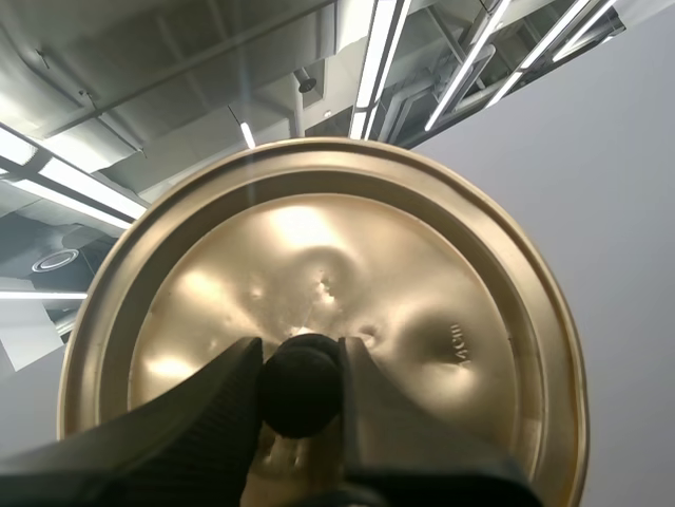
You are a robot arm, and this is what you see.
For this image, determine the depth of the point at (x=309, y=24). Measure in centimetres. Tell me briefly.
From the viewpoint of this photo, the point at (x=309, y=24) is 202.4 cm away.
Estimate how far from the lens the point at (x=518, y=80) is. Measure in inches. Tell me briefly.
The z-distance from the camera to the point at (x=518, y=80) is 144.1 in.
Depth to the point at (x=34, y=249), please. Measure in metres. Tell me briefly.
The camera sees the point at (x=34, y=249) at a depth of 2.380 m.
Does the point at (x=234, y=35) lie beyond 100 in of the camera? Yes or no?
No
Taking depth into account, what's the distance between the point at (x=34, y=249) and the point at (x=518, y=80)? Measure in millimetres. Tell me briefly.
Going straight from the point at (x=34, y=249) to the point at (x=518, y=80) covers 3912 mm.
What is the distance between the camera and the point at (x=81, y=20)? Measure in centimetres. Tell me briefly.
Seen from the camera, the point at (x=81, y=20) lies at a depth of 151.7 cm.
